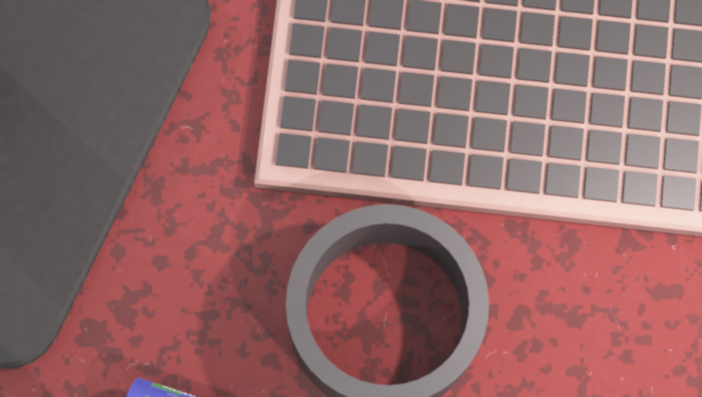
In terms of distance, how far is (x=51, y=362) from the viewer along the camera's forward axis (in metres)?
0.851

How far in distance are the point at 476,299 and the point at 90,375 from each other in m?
0.193

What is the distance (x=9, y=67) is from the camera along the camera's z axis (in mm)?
872

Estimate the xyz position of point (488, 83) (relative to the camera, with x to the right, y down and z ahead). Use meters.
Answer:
(0.068, -0.057, 0.866)

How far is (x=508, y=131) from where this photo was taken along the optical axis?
86.4 cm

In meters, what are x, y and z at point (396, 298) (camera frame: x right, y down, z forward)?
(0.022, 0.049, 0.860)

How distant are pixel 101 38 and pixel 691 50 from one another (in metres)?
0.295

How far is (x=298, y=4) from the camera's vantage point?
0.874 m

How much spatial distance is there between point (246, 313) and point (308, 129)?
96 mm

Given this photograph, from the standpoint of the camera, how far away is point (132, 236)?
2.837 feet

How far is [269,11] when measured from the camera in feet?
2.923

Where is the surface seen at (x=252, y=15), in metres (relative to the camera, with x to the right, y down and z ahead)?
(-0.050, -0.093, 0.890)

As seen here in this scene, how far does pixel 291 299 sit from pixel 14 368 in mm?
146

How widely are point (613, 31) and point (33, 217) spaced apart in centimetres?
30.1

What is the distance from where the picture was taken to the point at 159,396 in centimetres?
81.8

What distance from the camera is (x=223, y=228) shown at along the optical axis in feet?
2.842

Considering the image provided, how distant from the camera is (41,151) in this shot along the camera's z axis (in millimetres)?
863

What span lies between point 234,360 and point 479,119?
0.169m
